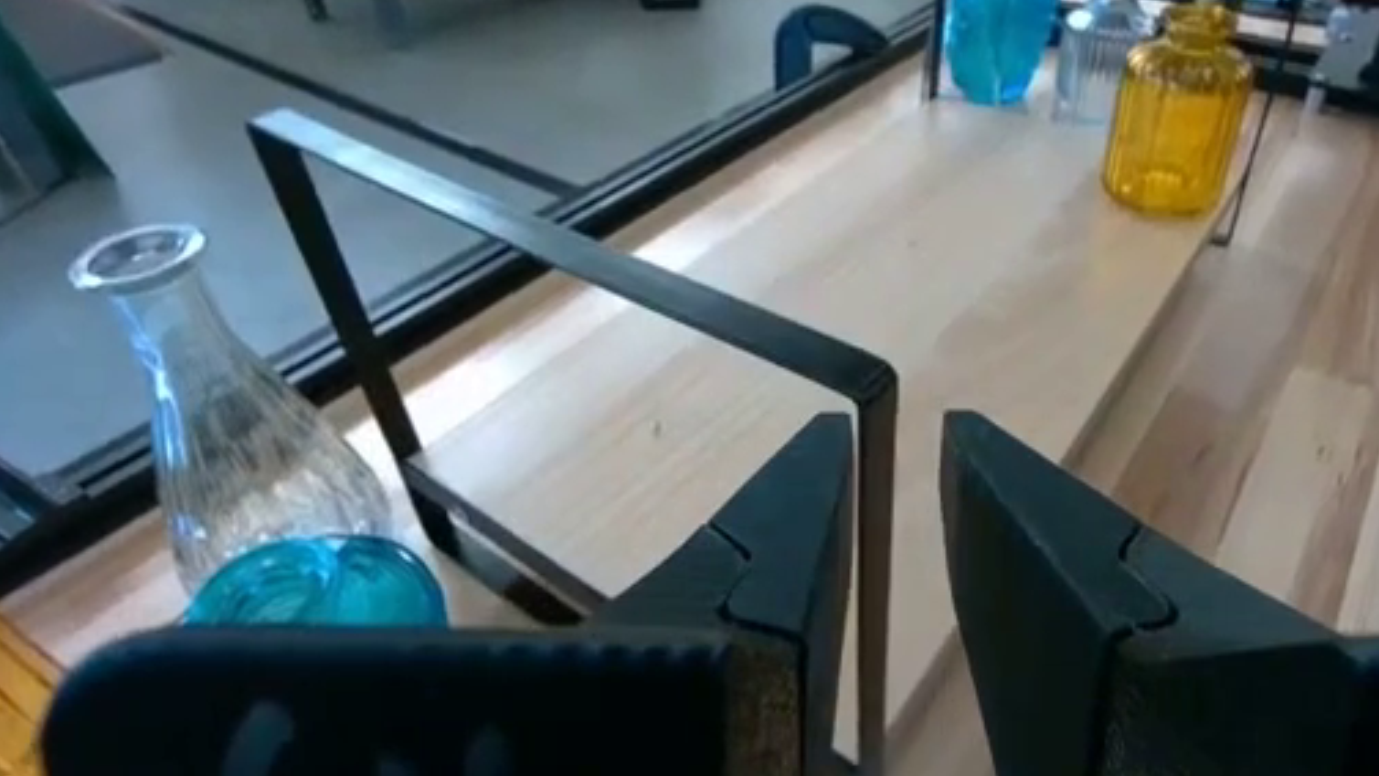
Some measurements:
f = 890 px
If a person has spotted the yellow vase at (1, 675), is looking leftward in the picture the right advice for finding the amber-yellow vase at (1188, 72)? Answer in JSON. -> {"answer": "no"}
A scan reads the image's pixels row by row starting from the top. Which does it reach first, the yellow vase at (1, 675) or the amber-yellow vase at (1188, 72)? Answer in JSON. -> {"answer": "the amber-yellow vase"}
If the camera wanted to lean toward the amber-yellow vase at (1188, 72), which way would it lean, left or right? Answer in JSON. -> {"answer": "right"}
